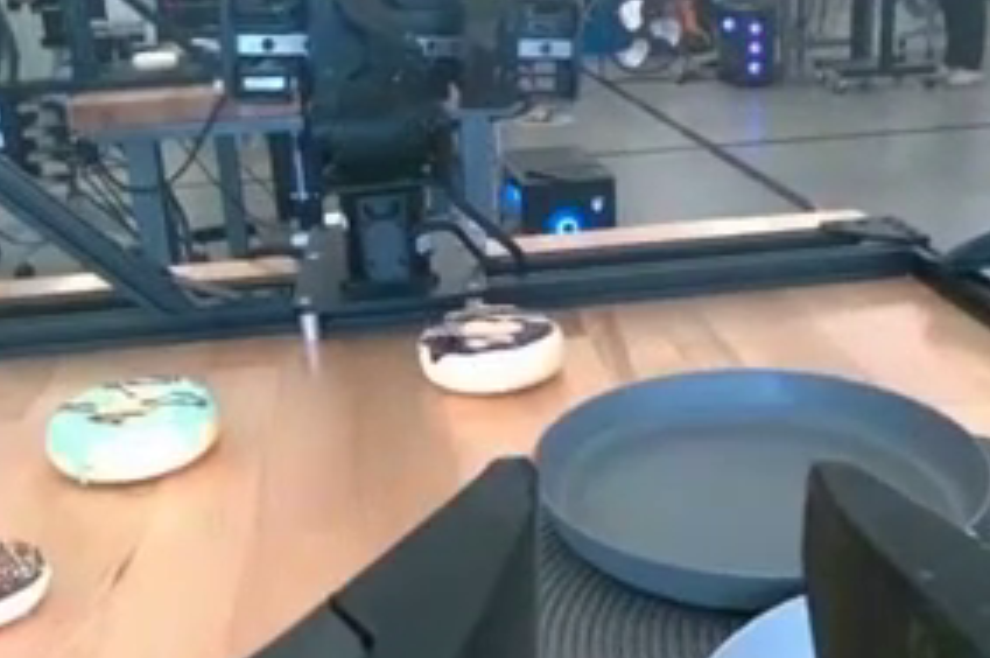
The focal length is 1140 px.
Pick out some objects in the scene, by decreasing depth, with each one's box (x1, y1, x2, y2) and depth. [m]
- black and white donut: [420, 304, 563, 396], 0.644 m
- green frosted donut: [45, 378, 220, 483], 0.552 m

